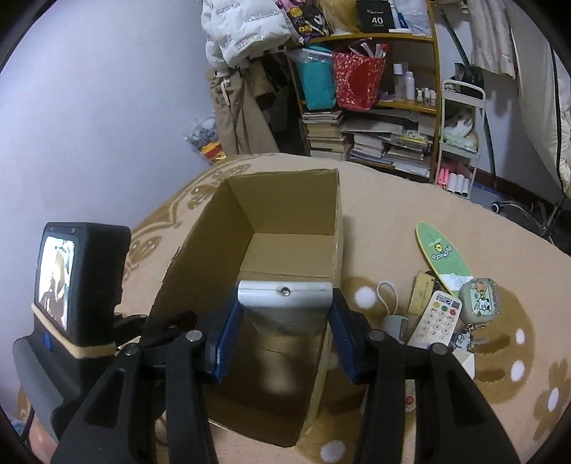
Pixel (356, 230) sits 31.1 centimeters from the camera.
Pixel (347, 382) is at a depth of 18.3 centimeters.
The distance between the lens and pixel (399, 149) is 89.4 centimeters.
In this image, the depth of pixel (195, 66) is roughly 96.0 centimeters.
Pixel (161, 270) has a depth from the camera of 34.6 centimeters.
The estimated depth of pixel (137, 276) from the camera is 35.0 centimeters.
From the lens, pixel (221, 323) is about 8.3 centimeters away.
